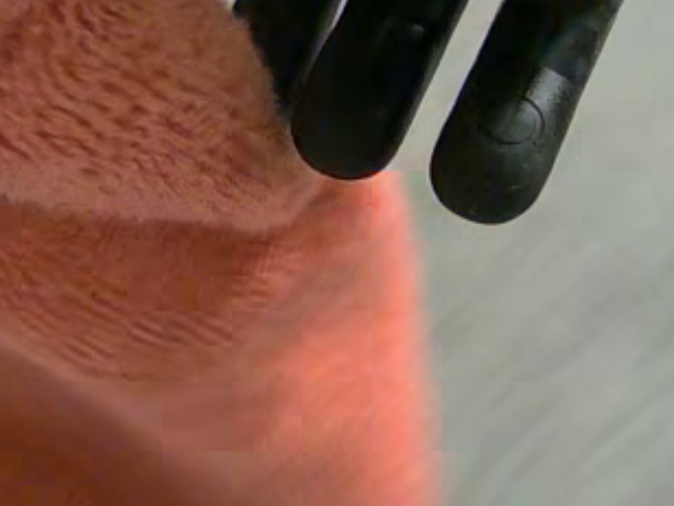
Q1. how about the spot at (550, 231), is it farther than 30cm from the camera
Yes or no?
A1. Yes.

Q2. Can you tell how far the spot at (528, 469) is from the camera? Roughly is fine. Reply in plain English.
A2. I'd say 63cm.

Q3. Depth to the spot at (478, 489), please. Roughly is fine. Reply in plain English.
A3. 62cm from the camera.

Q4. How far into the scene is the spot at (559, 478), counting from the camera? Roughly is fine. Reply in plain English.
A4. The spot at (559, 478) sits about 63cm away.

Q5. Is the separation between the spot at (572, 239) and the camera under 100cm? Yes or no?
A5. Yes.

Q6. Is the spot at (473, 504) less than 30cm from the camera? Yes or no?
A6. No.

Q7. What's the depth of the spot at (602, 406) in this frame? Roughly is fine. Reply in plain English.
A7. Maybe 64cm.

